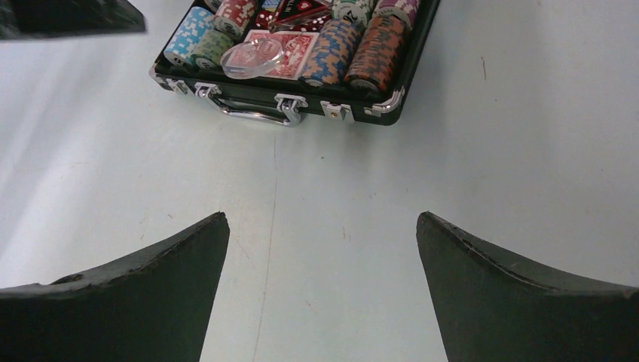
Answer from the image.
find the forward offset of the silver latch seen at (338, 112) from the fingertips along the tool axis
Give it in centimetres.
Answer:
14.0
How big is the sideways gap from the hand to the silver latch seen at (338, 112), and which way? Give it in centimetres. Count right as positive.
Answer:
+1.5
